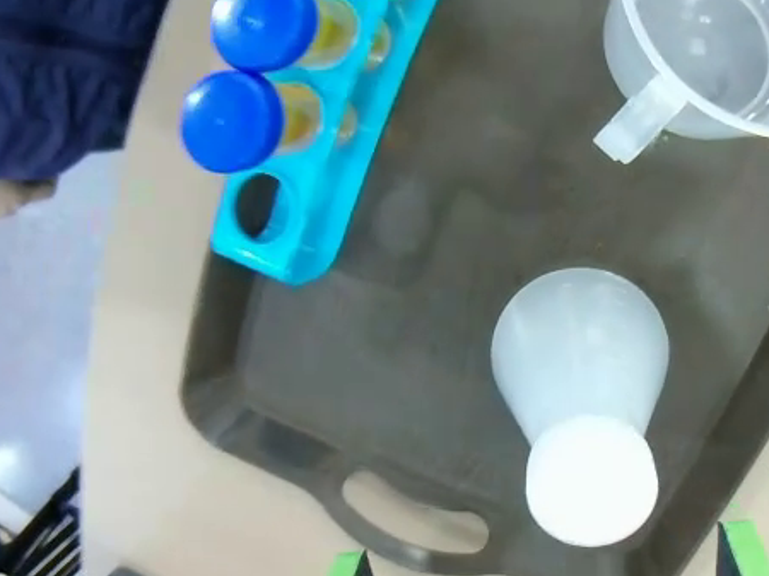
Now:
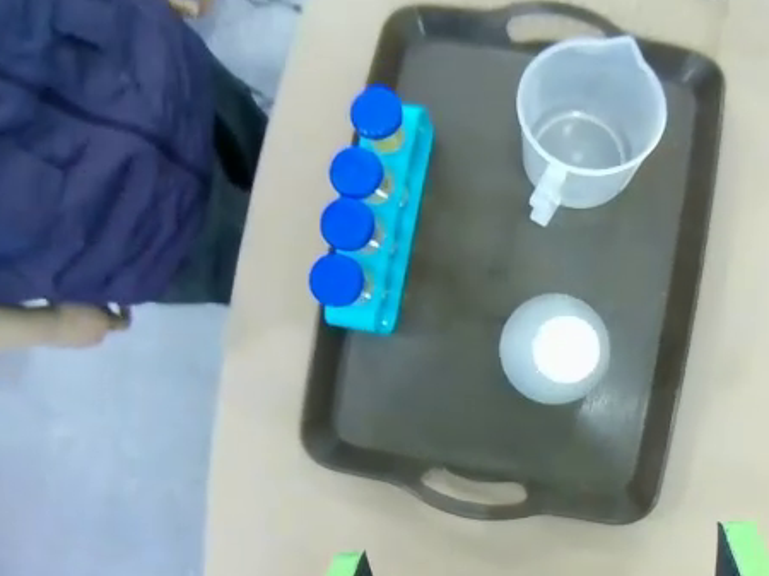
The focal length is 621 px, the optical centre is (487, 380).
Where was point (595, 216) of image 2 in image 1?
[705, 153]
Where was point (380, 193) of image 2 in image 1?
[319, 55]
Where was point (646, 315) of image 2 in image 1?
[737, 333]
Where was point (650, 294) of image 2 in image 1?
[753, 303]
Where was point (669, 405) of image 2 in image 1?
[725, 479]
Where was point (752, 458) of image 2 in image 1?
out of view
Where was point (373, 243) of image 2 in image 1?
[299, 141]
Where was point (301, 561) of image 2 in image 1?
[189, 528]
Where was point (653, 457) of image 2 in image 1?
[679, 534]
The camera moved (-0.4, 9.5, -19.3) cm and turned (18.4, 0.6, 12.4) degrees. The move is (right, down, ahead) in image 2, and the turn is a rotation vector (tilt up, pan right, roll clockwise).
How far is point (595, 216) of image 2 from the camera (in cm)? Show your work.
Same point in image 1: (705, 153)
Lens distortion: too large to triangulate
Depth ≈ 47.8 cm
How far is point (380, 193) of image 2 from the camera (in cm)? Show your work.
Same point in image 1: (319, 55)
Lens distortion: too large to triangulate
Depth ≈ 41.7 cm
